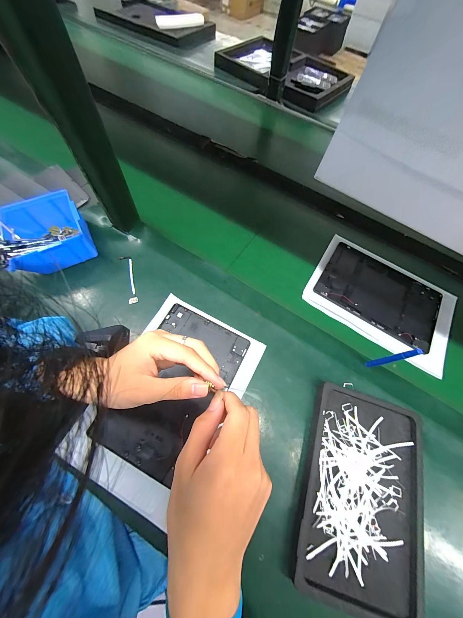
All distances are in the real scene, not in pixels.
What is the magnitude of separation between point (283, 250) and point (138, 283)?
1.025 feet

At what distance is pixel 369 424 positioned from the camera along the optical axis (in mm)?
328

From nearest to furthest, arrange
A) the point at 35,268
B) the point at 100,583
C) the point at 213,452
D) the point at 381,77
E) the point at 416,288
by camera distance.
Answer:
the point at 213,452 < the point at 100,583 < the point at 381,77 < the point at 35,268 < the point at 416,288

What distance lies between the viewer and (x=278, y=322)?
0.394 metres

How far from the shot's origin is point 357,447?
1.037 ft

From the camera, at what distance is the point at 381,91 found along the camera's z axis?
0.327 meters

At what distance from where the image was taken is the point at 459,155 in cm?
30.2

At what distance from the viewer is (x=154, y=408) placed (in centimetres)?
32.7

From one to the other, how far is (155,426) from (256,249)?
38.4 centimetres

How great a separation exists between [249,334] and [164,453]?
0.219m

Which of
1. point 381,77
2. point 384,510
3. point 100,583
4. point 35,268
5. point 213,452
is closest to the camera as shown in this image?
point 213,452

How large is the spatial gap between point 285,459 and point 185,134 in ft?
2.615

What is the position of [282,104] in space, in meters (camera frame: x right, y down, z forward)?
(0.164, -0.662, 0.699)

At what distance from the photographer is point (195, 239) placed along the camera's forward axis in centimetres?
45.8

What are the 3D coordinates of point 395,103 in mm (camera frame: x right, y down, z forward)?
(243, -305, 323)

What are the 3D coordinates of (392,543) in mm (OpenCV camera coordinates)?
(206, 300, 276)

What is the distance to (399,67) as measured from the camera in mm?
307

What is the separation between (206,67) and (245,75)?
0.166 metres

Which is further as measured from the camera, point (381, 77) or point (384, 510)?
point (381, 77)

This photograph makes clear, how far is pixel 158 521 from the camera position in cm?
27.3

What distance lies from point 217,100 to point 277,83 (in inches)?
7.53

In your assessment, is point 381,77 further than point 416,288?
No
